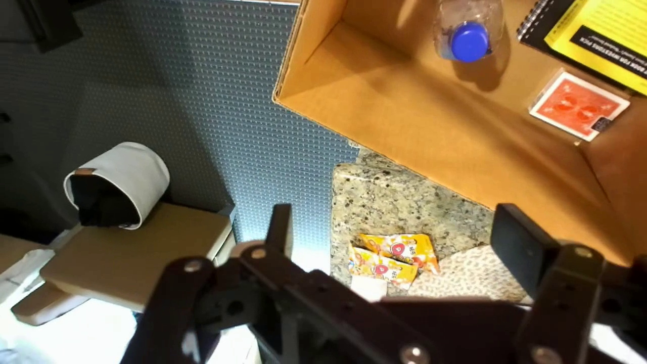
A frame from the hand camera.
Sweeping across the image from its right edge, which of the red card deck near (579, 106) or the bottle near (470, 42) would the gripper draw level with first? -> the red card deck
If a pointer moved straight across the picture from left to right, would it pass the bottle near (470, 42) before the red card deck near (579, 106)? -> yes
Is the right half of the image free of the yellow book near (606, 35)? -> no
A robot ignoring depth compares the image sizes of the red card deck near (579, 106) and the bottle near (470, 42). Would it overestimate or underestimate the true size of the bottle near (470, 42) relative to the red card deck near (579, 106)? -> overestimate
